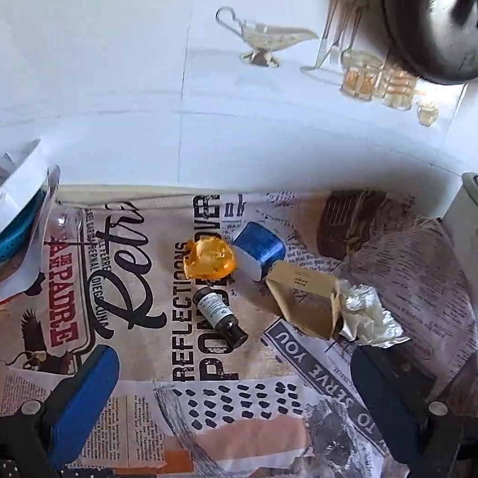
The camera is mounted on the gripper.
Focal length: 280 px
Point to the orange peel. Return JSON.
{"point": [209, 259]}

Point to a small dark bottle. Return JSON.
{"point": [220, 315]}

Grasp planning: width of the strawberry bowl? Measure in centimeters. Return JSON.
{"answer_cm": null}

